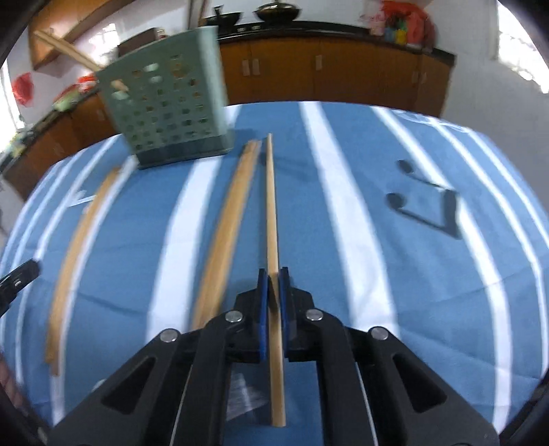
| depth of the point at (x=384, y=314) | 11.0 cm |
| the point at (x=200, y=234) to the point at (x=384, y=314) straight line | 14.3 cm |
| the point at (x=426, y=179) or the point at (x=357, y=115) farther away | The point at (x=357, y=115) |
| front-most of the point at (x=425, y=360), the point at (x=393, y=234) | The point at (x=425, y=360) |
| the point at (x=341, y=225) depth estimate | 15.4 cm |
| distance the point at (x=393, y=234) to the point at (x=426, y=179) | 10.3 cm |
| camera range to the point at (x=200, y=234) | 15.8 cm |
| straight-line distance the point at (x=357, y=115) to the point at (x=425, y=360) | 32.7 cm |
